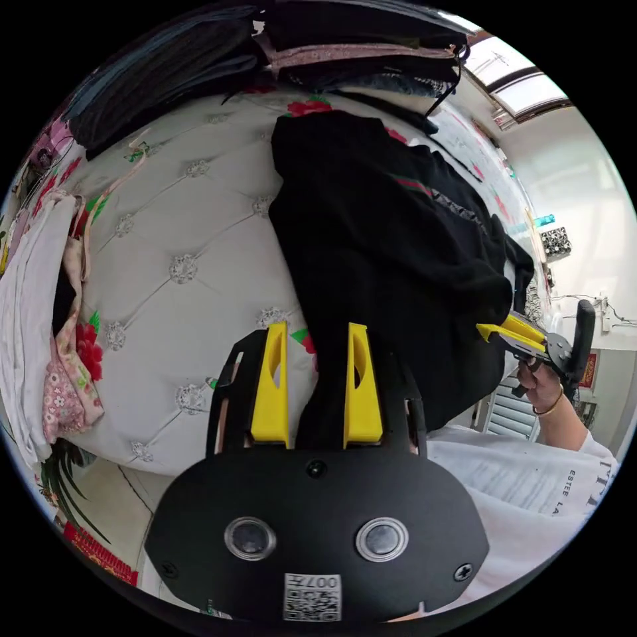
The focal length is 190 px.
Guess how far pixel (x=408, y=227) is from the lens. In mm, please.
Somewhere near 222 millimetres.
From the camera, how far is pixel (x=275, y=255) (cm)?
Roughly 19.2 centimetres from the viewpoint.
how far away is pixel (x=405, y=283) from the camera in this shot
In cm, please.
Roughly 21.8 centimetres from the viewpoint.
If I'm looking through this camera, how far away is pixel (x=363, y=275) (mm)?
The camera is 202 millimetres from pixel (x=363, y=275).
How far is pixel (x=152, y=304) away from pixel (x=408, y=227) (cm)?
Just about 32.9 centimetres.
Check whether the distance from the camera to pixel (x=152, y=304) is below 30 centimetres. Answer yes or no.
yes
